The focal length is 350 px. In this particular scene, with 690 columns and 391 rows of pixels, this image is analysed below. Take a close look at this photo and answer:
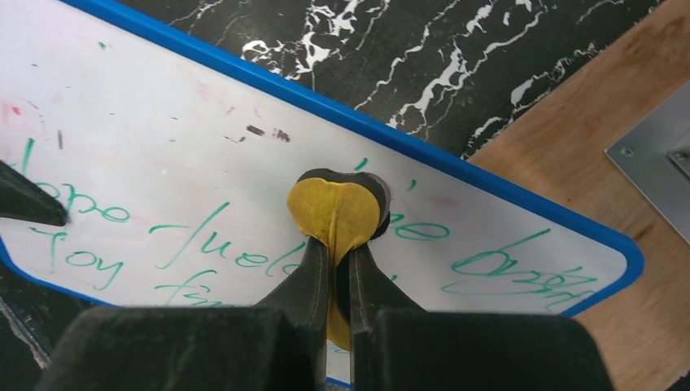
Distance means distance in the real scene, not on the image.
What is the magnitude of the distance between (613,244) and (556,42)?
226 mm

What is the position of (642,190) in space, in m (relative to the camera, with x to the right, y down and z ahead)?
(0.227, -0.007, 0.267)

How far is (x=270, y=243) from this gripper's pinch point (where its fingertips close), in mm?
36

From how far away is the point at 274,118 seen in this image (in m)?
0.126

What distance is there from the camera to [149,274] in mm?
203

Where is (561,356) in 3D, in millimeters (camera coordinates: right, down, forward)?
(20, 14, 32)

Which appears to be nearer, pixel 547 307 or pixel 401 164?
pixel 401 164

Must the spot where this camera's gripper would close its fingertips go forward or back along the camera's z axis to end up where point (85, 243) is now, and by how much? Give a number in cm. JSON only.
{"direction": "forward", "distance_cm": 4.3}

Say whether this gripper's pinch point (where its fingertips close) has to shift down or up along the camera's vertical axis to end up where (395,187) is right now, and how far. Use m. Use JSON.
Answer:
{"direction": "up", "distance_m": 0.022}

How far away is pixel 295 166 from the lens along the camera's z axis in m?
0.138

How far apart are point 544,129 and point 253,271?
24.3 centimetres

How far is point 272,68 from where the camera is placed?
301 millimetres

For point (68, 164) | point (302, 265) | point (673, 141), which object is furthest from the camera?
point (673, 141)

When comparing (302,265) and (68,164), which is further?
(68,164)

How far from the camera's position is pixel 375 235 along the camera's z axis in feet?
0.448

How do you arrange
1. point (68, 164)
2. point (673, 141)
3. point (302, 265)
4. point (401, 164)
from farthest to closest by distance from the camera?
1. point (673, 141)
2. point (68, 164)
3. point (401, 164)
4. point (302, 265)

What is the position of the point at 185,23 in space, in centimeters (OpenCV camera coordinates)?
(-14.1, -15.5, 30.8)

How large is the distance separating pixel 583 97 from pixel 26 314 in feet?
1.613

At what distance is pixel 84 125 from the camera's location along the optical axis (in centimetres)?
14.0

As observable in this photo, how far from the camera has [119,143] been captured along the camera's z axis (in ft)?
0.472

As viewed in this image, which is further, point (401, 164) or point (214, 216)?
point (214, 216)

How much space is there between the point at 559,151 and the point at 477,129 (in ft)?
0.210

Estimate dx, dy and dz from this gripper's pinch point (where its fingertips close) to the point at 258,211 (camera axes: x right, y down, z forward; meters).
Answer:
(-0.031, -0.012, 0.008)

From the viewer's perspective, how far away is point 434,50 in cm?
29.7

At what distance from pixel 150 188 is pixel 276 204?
58 mm

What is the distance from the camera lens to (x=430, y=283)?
0.172 m

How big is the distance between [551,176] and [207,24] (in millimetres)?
314
